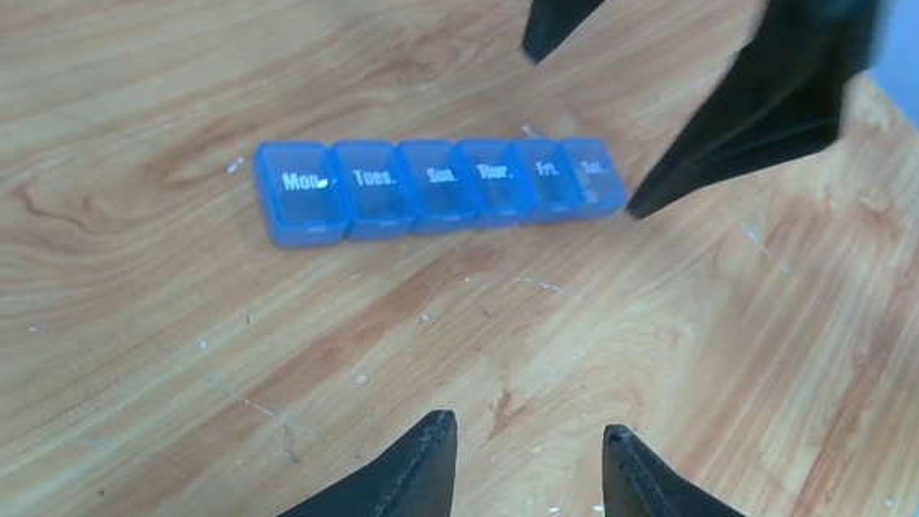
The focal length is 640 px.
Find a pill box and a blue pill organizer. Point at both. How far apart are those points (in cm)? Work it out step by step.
Pill box: pixel (295, 178), depth: about 23.9 cm
Blue pill organizer: pixel (366, 189), depth: about 25.1 cm
Difference across the image: about 2.4 cm
Depth difference = 25.1 - 23.9 = 1.2 cm
Total distance = sqrt(difference across the image^2 + depth difference^2) = sqrt(2.4^2 + 1.2^2) = 2.7 cm
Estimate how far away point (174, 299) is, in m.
0.225
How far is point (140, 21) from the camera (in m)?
0.262
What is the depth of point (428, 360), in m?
0.259
